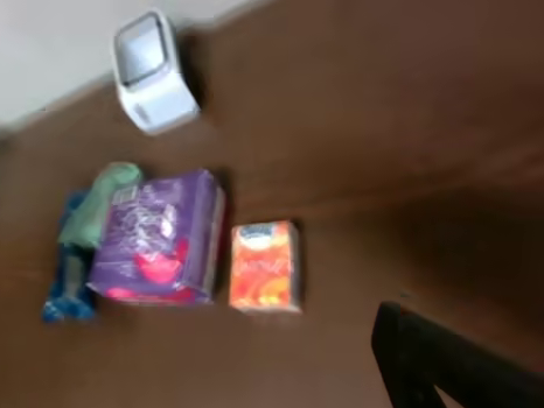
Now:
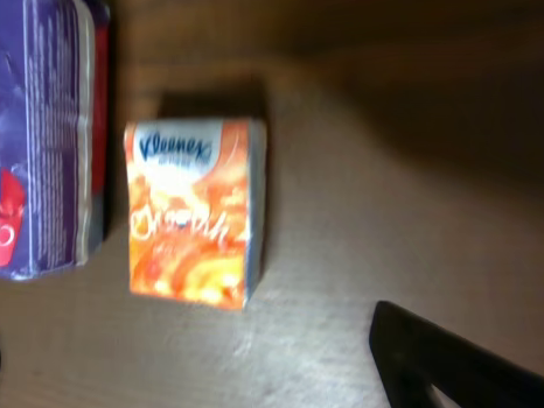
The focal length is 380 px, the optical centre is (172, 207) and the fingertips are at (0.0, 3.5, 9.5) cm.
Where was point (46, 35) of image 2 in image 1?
[206, 189]
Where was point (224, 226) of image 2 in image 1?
[279, 265]
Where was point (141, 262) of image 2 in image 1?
[237, 286]
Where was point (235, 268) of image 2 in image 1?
[284, 282]
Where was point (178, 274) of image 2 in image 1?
[256, 290]
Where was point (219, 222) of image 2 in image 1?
[276, 263]
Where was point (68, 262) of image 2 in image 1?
[199, 286]
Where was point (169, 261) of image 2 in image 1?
[252, 284]
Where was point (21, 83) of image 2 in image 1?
[193, 205]
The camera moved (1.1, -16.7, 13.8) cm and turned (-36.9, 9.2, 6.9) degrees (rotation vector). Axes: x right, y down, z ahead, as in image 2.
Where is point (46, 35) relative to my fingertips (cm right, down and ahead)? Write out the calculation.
Match in image 1: (206, 189)
Lens distortion: small
Without the rotation = (206, 189) rotated by (36.9, -9.2, -6.9) degrees = (122, -109)
Disparity in y = -109 - 35 = -144 px
Pixels from centre = -109 - 207 = -316 px
Depth = (focal length * move down - pixels from centre * move ahead) / disparity = (380 * (-16.7) - (-316) * 13.8) / (-144) = (-6346 - (-4360.8)) / (-144) = -1985.2 / (-144) = 13.8 cm
Right of the camera = (x - centre x) * depth / focal length = (46 - 172) * 13.8 / 380 = -4.6 cm
Down from the camera = (y - centre y) * depth / focal length = (35 - 207) * 13.8 / 380 = -6.2 cm
From the fingertips = (right, down, depth) - fingertips = (-4.6, -6.2, 13.8) - (0.0, 3.5, 9.5) = (-4.6, -9.7, 4.3) cm
Would closing now pinch that exact spot? no
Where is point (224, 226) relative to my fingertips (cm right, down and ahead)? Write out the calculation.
Match in image 1: (279, 265)
Lens distortion: small
Without the rotation = (279, 265) rotated by (36.9, -9.2, -6.9) degrees = (213, -6)
Disparity in y = -6 - 226 = -232 px
Pixels from centre = -6 - 207 = -213 px
Depth = (focal length * move down - pixels from centre * move ahead) / disparity = (380 * (-16.7) - (-213) * 13.8) / (-232) = (-6346 - (-2939.4)) / (-232) = -3406.6 / (-232) = 14.7 cm
Right of the camera = (x - centre x) * depth / focal length = (224 - 172) * 14.7 / 380 = 2.0 cm
Down from the camera = (y - centre y) * depth / focal length = (226 - 207) * 14.7 / 380 = 0.7 cm
From the fingertips = (right, down, depth) - fingertips = (2.0, 0.7, 14.7) - (0.0, 3.5, 9.5) = (2.0, -2.8, 5.2) cm
Would closing now pinch that exact spot? no
